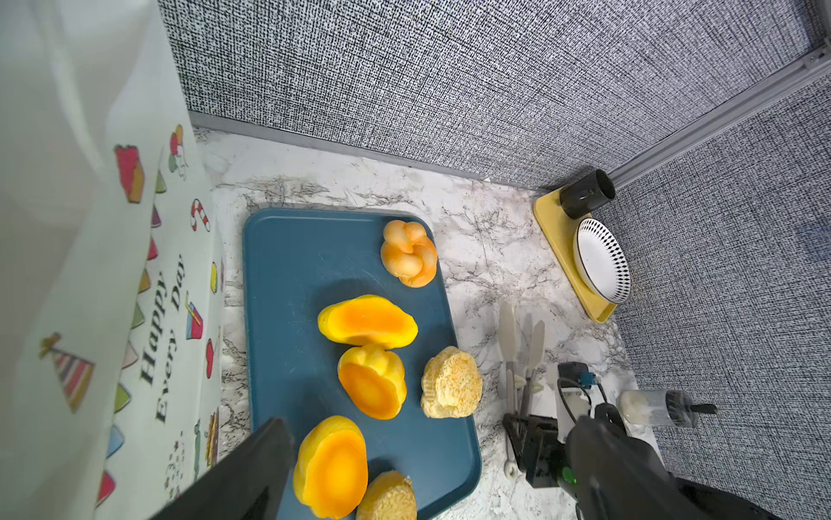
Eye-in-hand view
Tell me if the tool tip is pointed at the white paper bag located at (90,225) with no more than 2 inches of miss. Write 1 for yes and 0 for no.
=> 0
